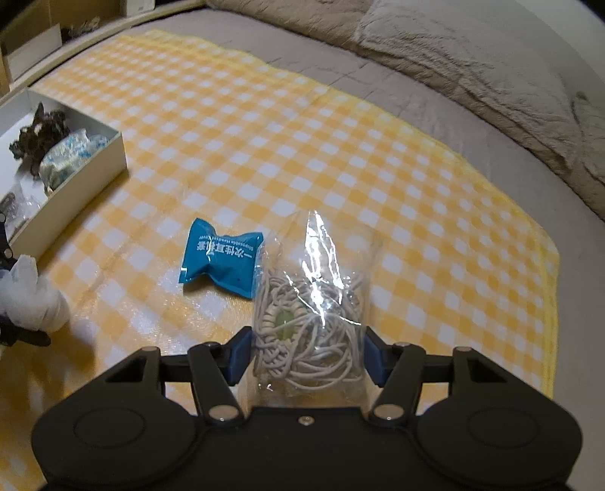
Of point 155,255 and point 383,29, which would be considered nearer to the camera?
point 155,255

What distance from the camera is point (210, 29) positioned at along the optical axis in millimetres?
470

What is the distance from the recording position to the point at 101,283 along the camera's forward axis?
187 mm

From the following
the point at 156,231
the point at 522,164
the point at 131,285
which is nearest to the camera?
the point at 131,285

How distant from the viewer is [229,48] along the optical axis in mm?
431

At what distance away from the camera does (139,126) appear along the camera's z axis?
0.940 feet

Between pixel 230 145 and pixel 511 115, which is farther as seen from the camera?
pixel 511 115

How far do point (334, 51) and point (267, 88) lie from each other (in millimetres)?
313

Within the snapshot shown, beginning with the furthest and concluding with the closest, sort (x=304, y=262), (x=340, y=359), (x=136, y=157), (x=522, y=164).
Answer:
(x=522, y=164) > (x=136, y=157) > (x=304, y=262) > (x=340, y=359)

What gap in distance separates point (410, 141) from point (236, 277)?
1.080 ft

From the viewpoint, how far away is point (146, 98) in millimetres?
313

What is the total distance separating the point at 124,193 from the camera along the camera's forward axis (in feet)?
0.780

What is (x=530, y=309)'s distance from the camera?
0.279m

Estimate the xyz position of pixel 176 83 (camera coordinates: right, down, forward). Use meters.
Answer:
(-0.208, -0.281, 0.342)

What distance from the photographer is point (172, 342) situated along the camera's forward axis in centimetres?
18.3

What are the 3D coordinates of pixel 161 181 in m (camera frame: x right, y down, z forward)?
(-0.152, -0.083, 0.254)

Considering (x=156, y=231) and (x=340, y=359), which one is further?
(x=156, y=231)

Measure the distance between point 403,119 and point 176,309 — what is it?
43.9 centimetres

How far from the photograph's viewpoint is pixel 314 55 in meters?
0.494

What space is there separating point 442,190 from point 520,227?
16.0 cm

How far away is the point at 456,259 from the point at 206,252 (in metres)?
0.256

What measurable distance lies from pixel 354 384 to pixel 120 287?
0.627ft

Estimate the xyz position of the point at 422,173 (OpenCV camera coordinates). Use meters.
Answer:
(0.153, -0.119, 0.343)
